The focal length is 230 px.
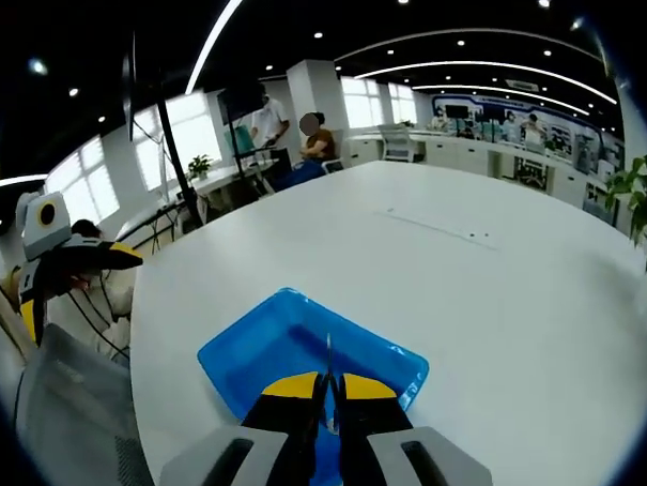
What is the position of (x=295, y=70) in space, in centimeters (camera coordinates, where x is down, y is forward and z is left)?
(-305.1, 308.7, 49.7)

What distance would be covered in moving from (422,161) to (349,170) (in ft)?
6.873

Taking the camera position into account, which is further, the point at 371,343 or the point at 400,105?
the point at 400,105

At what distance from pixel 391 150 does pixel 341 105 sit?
66.70 inches

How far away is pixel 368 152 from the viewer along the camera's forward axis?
297.9 cm

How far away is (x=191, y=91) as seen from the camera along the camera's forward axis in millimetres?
2843

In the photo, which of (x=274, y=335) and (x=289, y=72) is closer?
(x=274, y=335)

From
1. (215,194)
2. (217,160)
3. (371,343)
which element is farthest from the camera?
(217,160)

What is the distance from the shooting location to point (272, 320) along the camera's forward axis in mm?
226

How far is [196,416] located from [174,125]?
169.49 inches

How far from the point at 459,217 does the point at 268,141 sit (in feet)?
7.364

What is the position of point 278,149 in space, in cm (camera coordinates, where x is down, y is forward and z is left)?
(-104.0, 231.3, 49.4)

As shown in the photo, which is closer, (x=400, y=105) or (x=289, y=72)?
(x=289, y=72)

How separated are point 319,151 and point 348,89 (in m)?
3.530

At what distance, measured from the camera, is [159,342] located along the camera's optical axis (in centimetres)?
24.9

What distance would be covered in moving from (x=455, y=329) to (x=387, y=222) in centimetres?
28.6

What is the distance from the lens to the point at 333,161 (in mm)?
2131

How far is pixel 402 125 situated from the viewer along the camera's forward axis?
2359 millimetres

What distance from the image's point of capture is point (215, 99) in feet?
10.419

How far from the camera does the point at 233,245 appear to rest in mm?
485

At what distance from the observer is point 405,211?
49.1cm

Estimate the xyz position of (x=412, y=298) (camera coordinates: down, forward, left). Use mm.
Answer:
(68, 261, -111)

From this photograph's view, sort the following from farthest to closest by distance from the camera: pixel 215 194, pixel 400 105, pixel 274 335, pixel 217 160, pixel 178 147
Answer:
1. pixel 400 105
2. pixel 217 160
3. pixel 178 147
4. pixel 215 194
5. pixel 274 335
